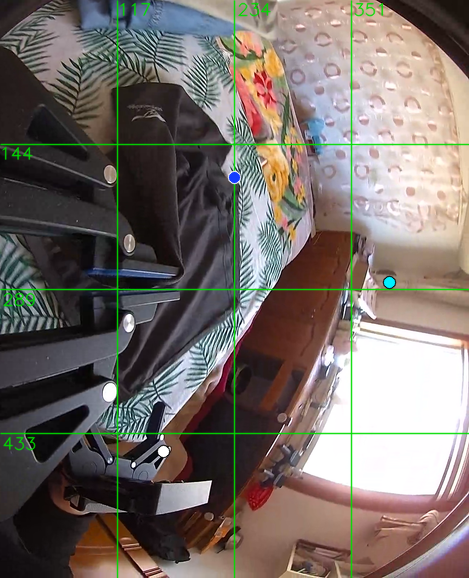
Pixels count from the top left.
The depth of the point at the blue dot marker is 31.6 cm.
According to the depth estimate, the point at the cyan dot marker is 163.8 cm from the camera.
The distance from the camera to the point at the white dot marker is 21.4 cm.
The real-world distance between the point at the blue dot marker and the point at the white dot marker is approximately 39.5 cm.
